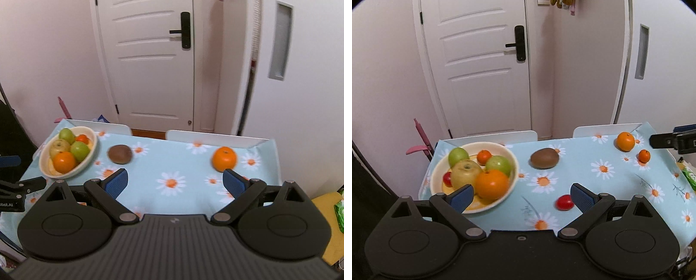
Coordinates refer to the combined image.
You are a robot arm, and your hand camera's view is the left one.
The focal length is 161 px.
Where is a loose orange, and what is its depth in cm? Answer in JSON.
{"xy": [224, 159], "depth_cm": 32.9}
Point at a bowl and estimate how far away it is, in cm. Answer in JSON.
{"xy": [86, 165], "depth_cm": 35.5}
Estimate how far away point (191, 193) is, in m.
0.312
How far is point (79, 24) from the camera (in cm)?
85.9
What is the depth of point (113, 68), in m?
1.269
